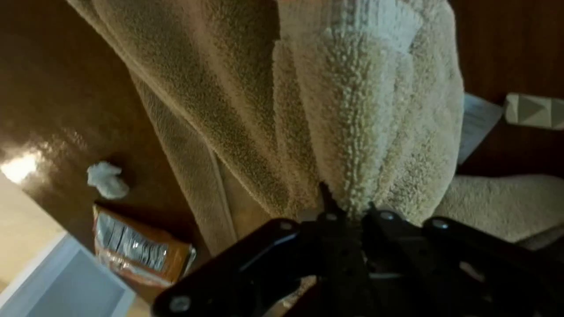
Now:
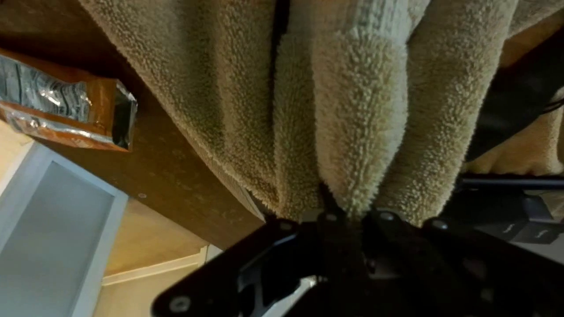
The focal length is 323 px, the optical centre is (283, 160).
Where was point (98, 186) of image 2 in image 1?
[114, 278]
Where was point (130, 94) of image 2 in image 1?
[193, 249]
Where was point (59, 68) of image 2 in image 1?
[151, 229]
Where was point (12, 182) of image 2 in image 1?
[40, 268]
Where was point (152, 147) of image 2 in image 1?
hidden
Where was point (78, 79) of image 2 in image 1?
[163, 240]
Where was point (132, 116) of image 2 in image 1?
[189, 264]
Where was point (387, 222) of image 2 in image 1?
on the gripper
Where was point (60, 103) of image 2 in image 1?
[144, 254]
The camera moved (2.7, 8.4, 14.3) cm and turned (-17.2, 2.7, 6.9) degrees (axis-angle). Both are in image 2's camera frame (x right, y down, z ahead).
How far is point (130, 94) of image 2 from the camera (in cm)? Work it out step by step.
Same point in image 1: (193, 249)
Lens distortion: small
Without the rotation = (193, 249) rotated by (17.2, -2.7, -6.9) degrees = (186, 161)
Parallax in y = 161 - 94 = 67 px
Pixels from centre = 161 - 160 = 1 px
Depth = (focal length * move down - pixels from centre * move ahead) / parallax = (323 * 8.4 - 1 * 14.3) / 67 = (2713.2 - 14.3) / 67 = 2698.9 / 67 = 40.3 cm
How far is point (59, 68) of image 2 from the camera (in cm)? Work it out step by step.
Same point in image 1: (151, 229)
Lens distortion: small
Without the rotation = (151, 229) rotated by (17.2, -2.7, -6.9) degrees = (140, 148)
Parallax in x = 140 - 59 = 81 px
Pixels from centre = 140 - 283 = -143 px
Depth = (focal length * move right - pixels from centre * move ahead) / parallax = (323 * 2.7 - (-143) * 14.3) / 81 = (872.1 - (-2044.9)) / 81 = 2917 / 81 = 36.0 cm
